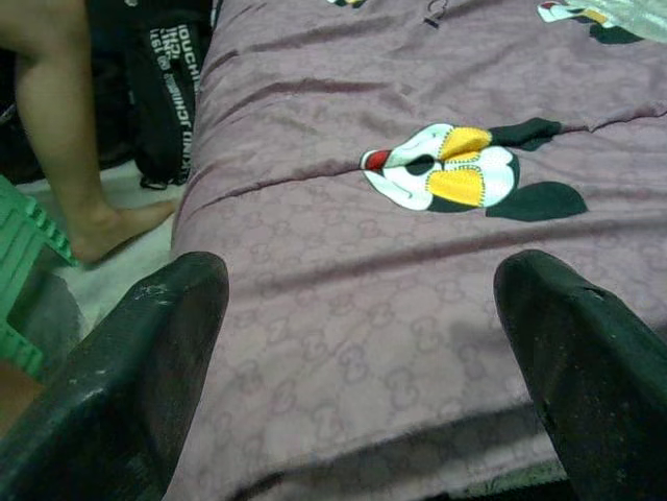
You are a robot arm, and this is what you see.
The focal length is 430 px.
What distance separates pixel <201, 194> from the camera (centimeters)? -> 32.9 centimeters
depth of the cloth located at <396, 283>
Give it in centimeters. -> 21.5 centimeters
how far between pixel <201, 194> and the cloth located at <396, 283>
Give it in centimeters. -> 18.7 centimeters
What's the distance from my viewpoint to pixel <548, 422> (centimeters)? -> 7.8 centimeters
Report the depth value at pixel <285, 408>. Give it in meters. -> 0.179 meters
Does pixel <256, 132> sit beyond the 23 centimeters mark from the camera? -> Yep
